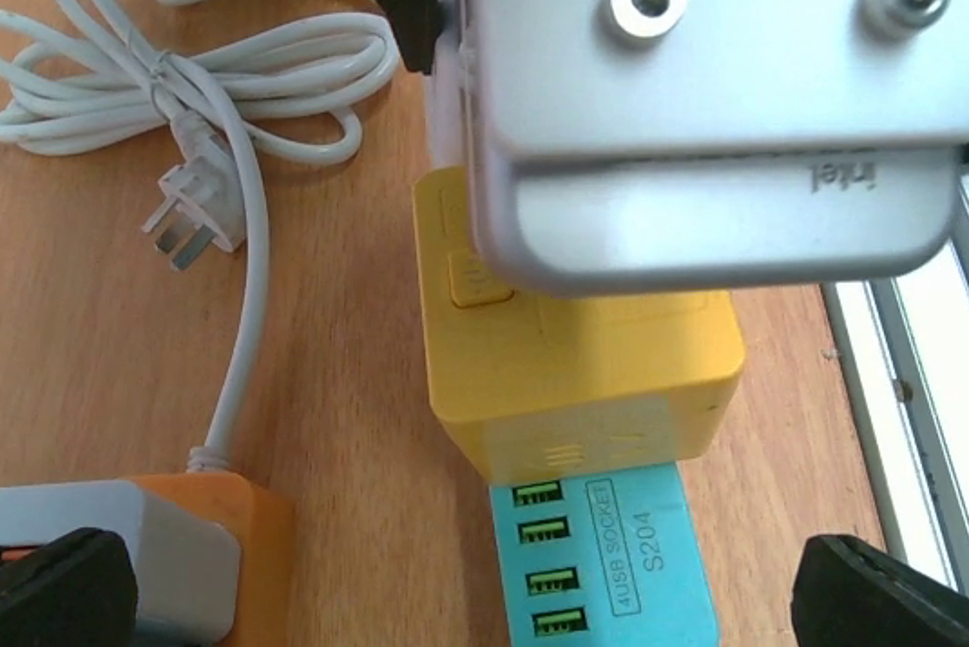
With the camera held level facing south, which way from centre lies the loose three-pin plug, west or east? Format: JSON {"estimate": "east"}
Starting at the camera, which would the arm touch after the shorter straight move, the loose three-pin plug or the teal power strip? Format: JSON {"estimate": "the teal power strip"}
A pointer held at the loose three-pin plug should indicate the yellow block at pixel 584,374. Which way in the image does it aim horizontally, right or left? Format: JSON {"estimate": "right"}
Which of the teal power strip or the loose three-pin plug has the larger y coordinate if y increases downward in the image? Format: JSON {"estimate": "the teal power strip"}
